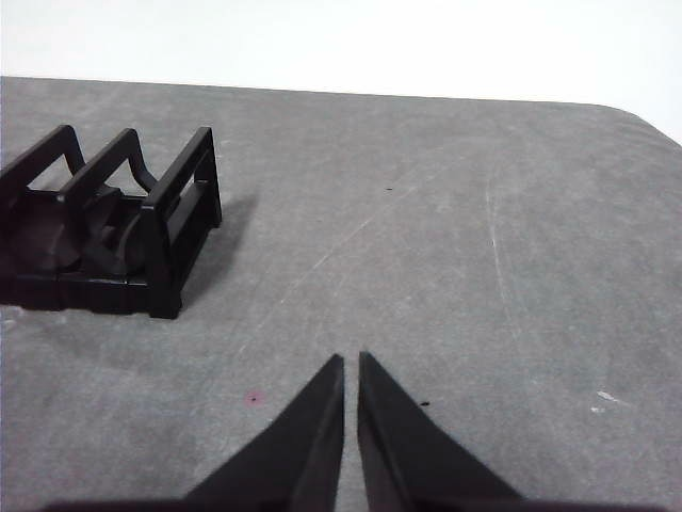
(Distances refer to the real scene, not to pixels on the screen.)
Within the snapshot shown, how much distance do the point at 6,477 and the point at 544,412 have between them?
25.7 cm

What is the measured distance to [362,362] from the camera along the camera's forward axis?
0.374 feet

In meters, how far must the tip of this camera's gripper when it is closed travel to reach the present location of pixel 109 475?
0.155

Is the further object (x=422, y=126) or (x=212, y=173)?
(x=422, y=126)

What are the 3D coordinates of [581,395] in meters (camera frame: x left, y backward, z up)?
(-0.128, -0.267, -0.078)

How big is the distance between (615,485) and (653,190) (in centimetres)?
36.6

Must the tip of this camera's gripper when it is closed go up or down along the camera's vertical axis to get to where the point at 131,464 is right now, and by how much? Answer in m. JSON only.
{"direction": "down", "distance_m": 0.065}

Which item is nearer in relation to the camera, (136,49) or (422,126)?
(422,126)

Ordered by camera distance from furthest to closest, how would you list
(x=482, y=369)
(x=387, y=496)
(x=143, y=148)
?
(x=143, y=148) → (x=482, y=369) → (x=387, y=496)

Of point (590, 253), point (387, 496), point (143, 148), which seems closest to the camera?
point (387, 496)

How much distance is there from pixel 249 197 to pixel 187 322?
0.160m

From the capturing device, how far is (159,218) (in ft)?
0.851

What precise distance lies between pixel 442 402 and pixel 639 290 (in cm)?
19.3

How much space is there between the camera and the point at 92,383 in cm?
25.2

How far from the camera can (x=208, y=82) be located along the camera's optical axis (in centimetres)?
68.0

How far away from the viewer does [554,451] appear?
0.237 meters

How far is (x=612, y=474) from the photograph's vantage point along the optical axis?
22.9 centimetres

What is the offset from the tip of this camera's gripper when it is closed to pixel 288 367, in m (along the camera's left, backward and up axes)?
(0.035, -0.147, -0.034)

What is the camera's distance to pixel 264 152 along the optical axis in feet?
1.662

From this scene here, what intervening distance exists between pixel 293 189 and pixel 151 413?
250 millimetres

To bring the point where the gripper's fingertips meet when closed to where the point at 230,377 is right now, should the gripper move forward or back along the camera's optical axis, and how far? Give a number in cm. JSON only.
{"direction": "forward", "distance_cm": 13.8}

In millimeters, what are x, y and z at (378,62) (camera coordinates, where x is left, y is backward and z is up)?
(-40, -668, 266)

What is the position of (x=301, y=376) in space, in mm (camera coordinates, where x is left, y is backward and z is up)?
(27, -265, -67)

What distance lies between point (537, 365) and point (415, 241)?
0.138 m

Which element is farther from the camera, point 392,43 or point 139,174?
point 392,43

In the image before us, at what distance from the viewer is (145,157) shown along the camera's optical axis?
0.477 meters

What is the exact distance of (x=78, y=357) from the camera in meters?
0.266
